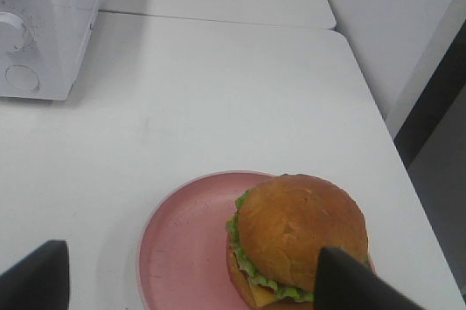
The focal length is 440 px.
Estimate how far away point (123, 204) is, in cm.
43.2
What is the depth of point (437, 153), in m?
0.98
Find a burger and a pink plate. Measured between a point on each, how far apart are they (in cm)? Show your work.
Burger: pixel (298, 241), depth ≈ 29.0 cm
Pink plate: pixel (198, 291), depth ≈ 35.5 cm
Difference in the image plane ≈ 8.5 cm
Depth difference = 35.5 - 29.0 = 6.5 cm
Straight-line distance = √(difference in the image plane² + depth difference²) = √(8.5² + 6.5²) = 10.7 cm
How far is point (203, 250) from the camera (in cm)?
38.0
